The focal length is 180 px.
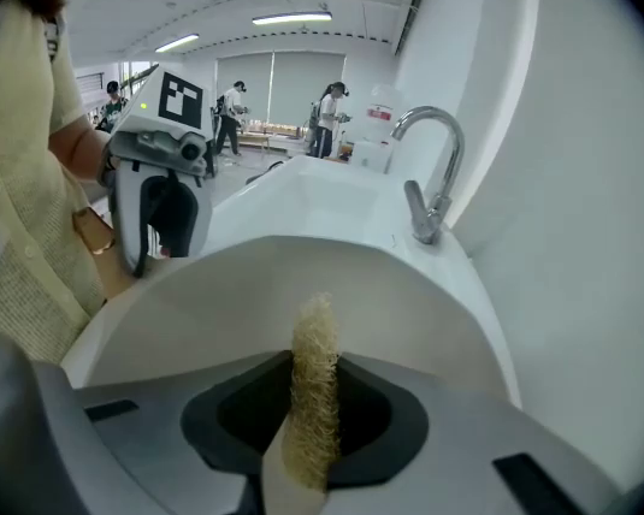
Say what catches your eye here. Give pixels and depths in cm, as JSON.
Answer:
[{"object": "straw-coloured loofah scrubber", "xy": [317, 323], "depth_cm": 10.4}]

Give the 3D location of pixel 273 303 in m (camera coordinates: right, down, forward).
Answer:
(-0.050, 0.048, 0.182)

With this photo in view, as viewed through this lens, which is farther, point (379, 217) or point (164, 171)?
point (379, 217)

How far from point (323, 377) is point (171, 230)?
20.3cm

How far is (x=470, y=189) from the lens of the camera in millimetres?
511

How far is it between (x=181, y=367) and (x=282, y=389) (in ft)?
0.363

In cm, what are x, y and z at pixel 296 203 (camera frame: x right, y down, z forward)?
(-8.5, -18.3, 60.5)

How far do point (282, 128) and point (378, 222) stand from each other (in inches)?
168.29

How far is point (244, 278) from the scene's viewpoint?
0.550ft

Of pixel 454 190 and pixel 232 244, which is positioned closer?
pixel 232 244

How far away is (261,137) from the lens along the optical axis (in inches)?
137.57

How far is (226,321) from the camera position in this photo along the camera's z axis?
0.506ft

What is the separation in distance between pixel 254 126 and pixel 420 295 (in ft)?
16.248

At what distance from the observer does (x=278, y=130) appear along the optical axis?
3614mm

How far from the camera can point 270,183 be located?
0.488 meters

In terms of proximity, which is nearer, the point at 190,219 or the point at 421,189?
the point at 190,219

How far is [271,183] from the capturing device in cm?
49.2

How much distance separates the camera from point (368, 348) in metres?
0.187
